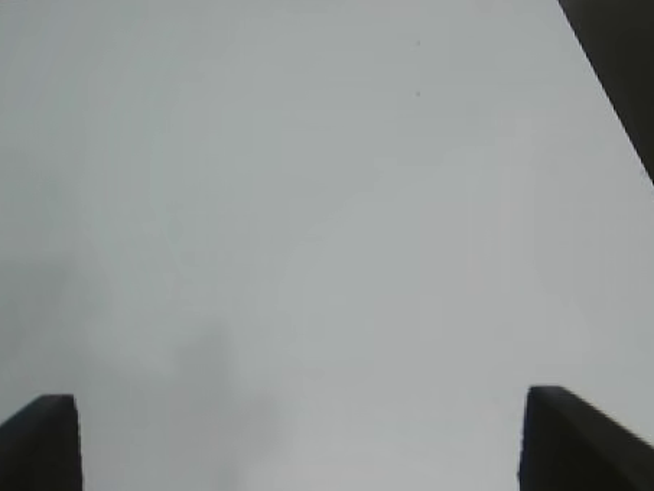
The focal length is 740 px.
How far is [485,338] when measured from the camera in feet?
1.174

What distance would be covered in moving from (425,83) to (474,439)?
246 mm

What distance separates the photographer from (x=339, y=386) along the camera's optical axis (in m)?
0.344

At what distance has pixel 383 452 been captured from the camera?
1.055 feet

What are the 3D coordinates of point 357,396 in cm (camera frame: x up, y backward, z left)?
(-6.9, -34.0, -1.4)

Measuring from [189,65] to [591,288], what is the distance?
0.299 metres

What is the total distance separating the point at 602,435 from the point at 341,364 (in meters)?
0.254

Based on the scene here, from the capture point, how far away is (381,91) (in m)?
0.480

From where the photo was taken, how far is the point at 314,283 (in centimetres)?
38.3

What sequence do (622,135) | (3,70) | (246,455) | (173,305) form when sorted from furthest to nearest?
(3,70)
(622,135)
(173,305)
(246,455)

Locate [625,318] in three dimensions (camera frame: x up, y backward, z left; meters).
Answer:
(-0.035, -0.363, -0.142)

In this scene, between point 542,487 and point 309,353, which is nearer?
point 542,487

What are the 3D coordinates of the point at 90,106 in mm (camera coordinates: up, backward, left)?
(92, -485, 157)

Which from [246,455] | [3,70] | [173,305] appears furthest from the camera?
[3,70]

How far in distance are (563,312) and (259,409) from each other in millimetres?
154

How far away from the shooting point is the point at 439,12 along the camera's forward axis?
53.2 cm

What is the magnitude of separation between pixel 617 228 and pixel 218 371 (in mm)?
220

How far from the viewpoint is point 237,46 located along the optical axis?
1.705 ft

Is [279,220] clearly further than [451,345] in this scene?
Yes

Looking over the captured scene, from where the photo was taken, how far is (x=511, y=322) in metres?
0.364

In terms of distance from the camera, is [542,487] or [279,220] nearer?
[542,487]

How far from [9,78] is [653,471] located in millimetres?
511

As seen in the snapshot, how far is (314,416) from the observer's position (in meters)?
0.334
